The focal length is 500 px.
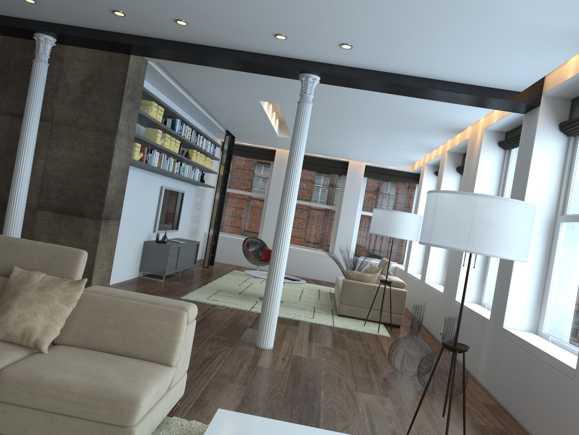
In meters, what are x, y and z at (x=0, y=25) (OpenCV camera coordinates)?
(-3.09, -2.05, 5.37)

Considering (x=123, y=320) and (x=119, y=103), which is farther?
(x=119, y=103)

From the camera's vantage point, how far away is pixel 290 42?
184 inches

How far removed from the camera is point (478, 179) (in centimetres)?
673

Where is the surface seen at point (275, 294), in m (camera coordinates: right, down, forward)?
(-0.15, 0.80, 5.23)

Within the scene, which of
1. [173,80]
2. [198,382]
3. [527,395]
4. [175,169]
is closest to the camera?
[198,382]

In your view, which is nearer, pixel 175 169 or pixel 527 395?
pixel 527 395

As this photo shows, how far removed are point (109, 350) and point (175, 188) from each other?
6655mm

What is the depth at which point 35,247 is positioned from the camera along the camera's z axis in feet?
10.9

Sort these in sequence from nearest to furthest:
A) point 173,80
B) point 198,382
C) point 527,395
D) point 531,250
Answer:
1. point 198,382
2. point 527,395
3. point 531,250
4. point 173,80

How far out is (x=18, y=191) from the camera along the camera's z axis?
5440mm

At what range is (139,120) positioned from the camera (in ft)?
22.7

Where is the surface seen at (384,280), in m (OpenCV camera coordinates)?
(1.38, 0.91, 7.24)

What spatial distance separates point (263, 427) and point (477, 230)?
1.72 m

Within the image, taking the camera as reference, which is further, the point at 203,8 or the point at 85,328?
the point at 203,8

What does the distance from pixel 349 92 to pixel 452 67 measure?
162 centimetres

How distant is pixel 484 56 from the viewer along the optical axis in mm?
4213

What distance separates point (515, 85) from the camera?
4.79 m

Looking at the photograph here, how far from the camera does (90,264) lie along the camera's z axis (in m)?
5.68

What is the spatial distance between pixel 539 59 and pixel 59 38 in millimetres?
4808

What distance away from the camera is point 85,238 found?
569cm

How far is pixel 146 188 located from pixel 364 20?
512 cm

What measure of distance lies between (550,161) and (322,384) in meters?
3.09
